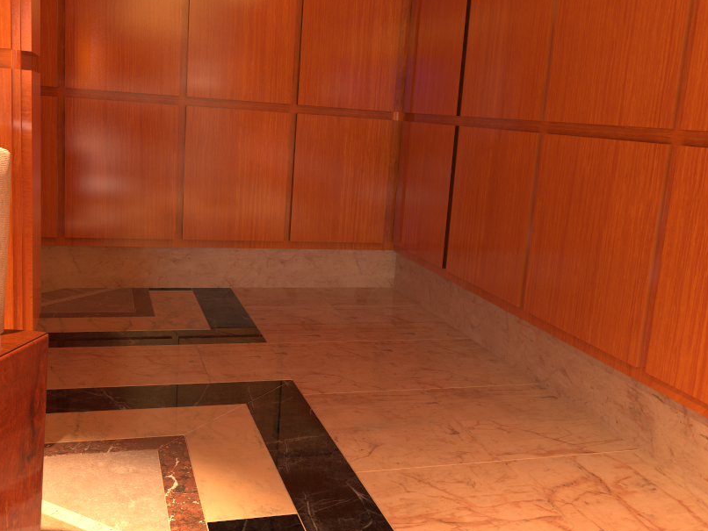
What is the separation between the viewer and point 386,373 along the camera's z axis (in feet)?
10.8

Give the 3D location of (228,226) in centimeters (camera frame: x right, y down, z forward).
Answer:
(-72, -22, 450)

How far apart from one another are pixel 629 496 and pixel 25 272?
1878 mm

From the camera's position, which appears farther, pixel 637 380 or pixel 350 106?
pixel 350 106

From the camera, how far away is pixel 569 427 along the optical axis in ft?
9.33

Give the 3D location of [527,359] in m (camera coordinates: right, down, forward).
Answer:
(0.76, 0.41, 3.40)

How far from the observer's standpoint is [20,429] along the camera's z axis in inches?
61.1

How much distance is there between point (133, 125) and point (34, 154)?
208 centimetres

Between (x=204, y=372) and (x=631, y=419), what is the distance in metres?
1.63

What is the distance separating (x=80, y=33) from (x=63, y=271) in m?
1.28

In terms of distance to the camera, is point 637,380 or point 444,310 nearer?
point 637,380

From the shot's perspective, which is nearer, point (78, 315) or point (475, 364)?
point (475, 364)

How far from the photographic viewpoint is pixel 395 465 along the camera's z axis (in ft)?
8.00

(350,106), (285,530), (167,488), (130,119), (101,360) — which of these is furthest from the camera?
(350,106)

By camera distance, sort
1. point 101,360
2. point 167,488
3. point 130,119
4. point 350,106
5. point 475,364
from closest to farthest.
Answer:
point 167,488, point 101,360, point 475,364, point 130,119, point 350,106

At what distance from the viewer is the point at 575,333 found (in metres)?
2.97

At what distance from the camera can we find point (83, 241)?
14.1 feet

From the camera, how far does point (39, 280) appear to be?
2429 mm

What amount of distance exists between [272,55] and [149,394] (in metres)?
2.25

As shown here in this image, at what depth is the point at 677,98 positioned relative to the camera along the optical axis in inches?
97.3

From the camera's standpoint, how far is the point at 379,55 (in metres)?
4.56

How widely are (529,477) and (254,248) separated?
2.59m

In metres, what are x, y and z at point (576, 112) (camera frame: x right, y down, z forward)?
(0.85, -0.58, 2.97)
